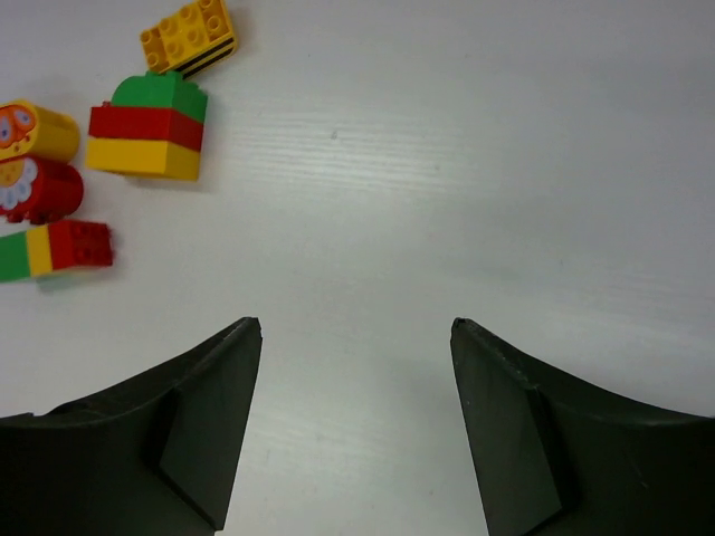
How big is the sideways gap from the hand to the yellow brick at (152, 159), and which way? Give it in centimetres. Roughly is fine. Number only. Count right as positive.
-12
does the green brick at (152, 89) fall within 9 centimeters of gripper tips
no
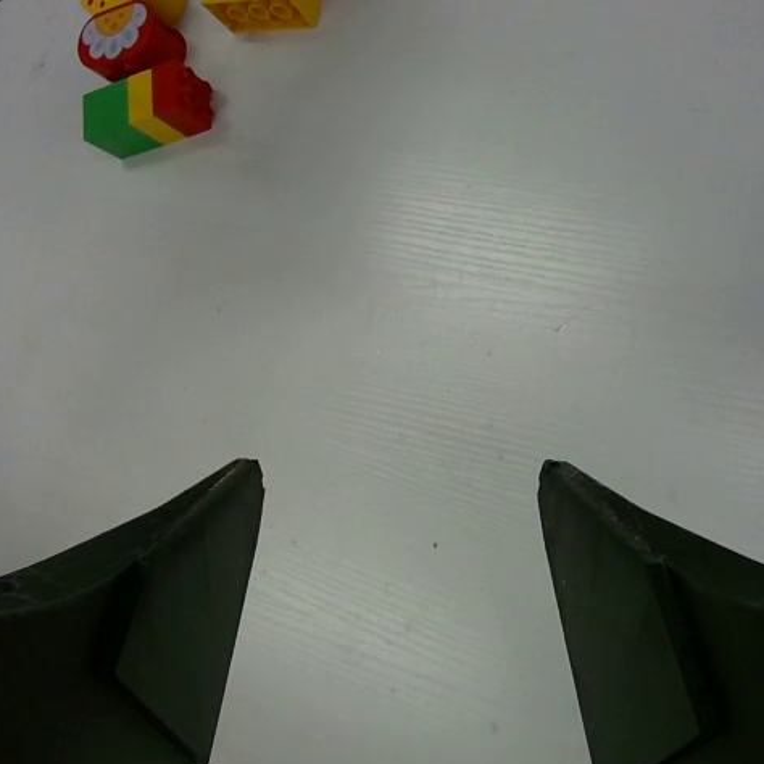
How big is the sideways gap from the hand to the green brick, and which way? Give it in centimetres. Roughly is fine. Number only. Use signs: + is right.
-18
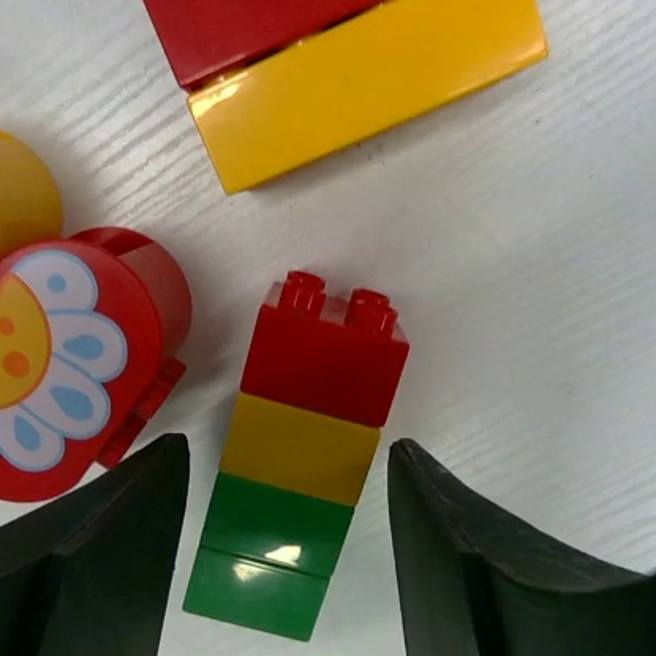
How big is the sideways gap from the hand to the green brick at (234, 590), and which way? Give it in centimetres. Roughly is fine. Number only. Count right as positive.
-1
